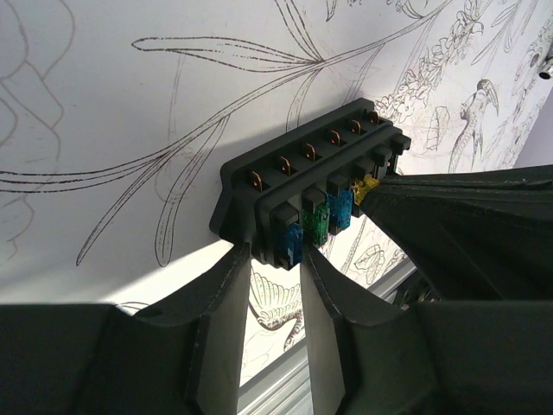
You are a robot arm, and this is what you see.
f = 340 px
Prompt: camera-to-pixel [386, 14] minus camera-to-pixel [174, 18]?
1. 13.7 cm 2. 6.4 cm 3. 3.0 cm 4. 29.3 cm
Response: 2

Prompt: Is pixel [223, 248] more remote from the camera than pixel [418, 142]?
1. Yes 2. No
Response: 2

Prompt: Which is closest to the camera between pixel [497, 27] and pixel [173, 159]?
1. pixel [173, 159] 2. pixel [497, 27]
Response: 1

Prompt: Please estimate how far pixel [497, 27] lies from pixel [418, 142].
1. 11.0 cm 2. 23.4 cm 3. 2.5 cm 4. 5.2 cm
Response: 1

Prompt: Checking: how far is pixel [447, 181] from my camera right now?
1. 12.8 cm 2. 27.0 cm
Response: 1

